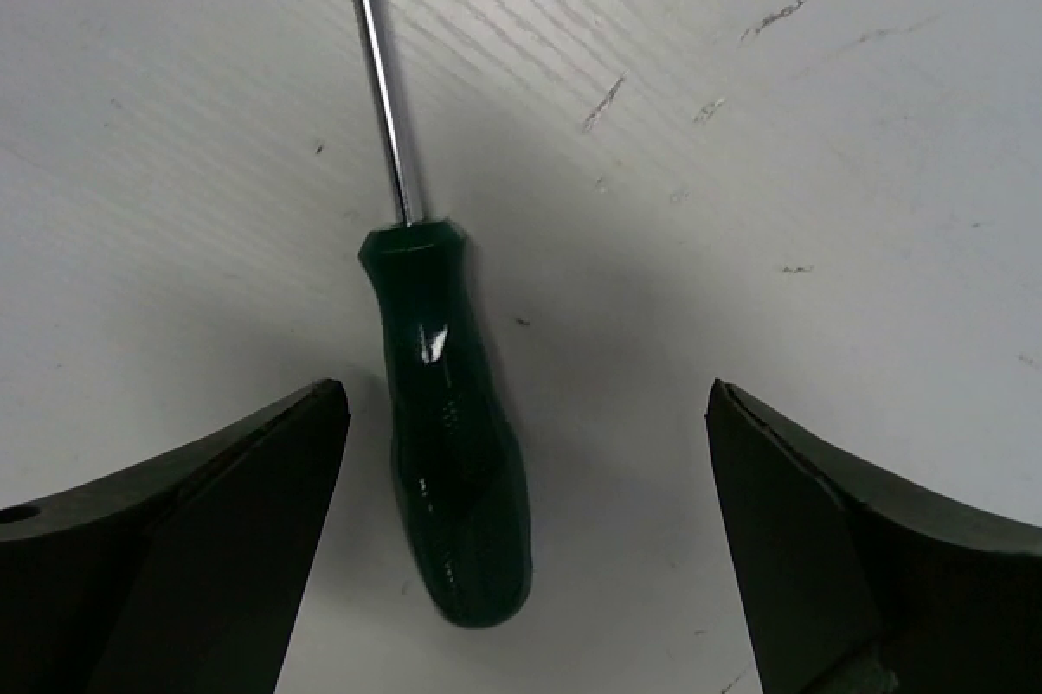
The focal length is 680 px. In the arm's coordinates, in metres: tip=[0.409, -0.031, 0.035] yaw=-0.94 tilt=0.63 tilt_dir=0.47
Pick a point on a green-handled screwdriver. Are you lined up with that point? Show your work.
Green-handled screwdriver: pixel (442, 433)
Where the gripper would land, going straight down: (519, 364)
Gap right in the picture ≈ -0.019 m
Gap up in the picture ≈ -0.008 m
Picture right, in the arm's axes = (cos(yaw), sin(yaw)) = (cos(-0.94), sin(-0.94)) = (0.590, -0.808)
Picture up, in the arm's axes = (-sin(yaw), cos(yaw)) = (0.808, 0.590)
Move = gap right × picture right + gap up × picture up = -0.019 × (0.590, -0.808) + (-0.008) × (0.808, 0.590) = (-0.018, 0.011) m
Goal = tip + move = (0.409, -0.031) + (-0.018, 0.011) = (0.391, -0.020) m
Distance to move = √((-0.018)² + 0.011²) = 0.021 m
Lined up (within 0.02 m)? 0.021 ≥ 0.02, so no
